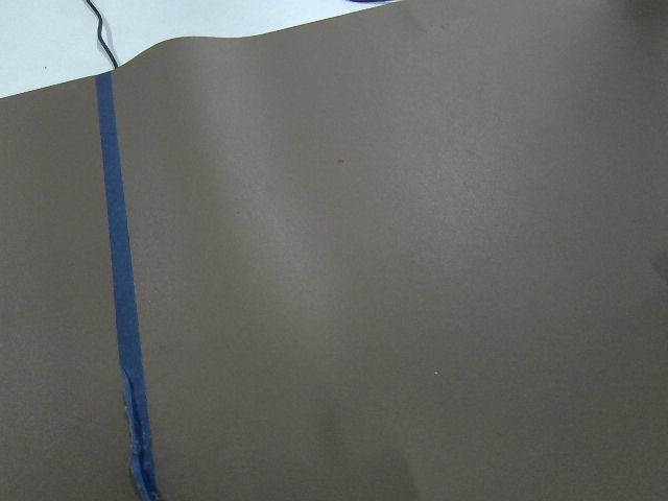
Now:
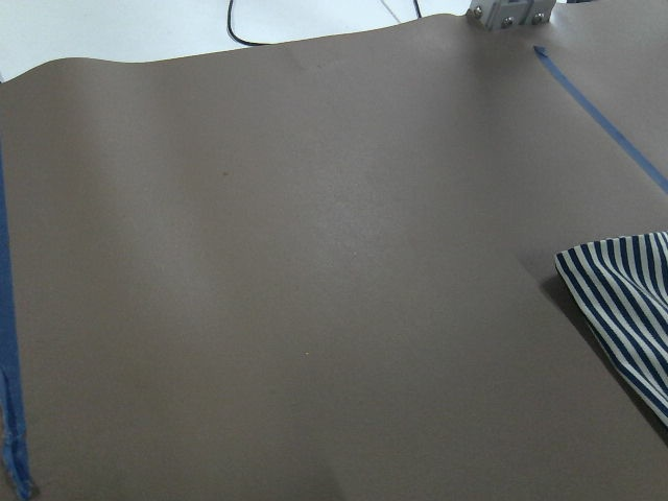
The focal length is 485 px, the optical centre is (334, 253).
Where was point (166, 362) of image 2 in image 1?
[285, 375]
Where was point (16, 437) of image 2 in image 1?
[142, 447]
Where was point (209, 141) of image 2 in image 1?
[322, 123]
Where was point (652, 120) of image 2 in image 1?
out of view
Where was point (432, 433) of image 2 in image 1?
[585, 477]
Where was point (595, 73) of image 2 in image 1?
out of view
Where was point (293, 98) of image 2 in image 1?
[414, 67]
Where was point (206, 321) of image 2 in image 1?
[324, 331]
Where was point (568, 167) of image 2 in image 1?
out of view
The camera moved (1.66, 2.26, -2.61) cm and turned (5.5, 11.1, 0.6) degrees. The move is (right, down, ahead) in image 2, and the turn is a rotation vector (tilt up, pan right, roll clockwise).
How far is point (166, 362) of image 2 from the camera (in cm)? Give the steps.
Match in image 1: (285, 375)
Lens distortion: small
Corrected for the turn = (285, 375) rotated by (-5.5, -11.1, -0.6) degrees = (185, 433)
Disparity in y = 433 - 362 = 71 px
Pixels from centre = 433 - 253 = 180 px
Depth = (focal length * move down - pixels from centre * move ahead) / disparity = (485 * 2.26 - 180 * (-2.61)) / 71 = (1096.1 - (-469.8)) / 71 = 1565.9 / 71 = 22.1 cm
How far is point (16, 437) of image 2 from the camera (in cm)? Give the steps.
Match in image 1: (142, 447)
Lens distortion: small
Corrected for the turn = (142, 447) rotated by (-5.5, -11.1, -0.6) degrees = (12, 531)
Disparity in y = 531 - 437 = 94 px
Pixels from centre = 531 - 253 = 278 px
Depth = (focal length * move down - pixels from centre * move ahead) / disparity = (485 * 2.26 - 278 * (-2.61)) / 94 = (1096.1 - (-725.58)) / 94 = 1821.68 / 94 = 19.4 cm
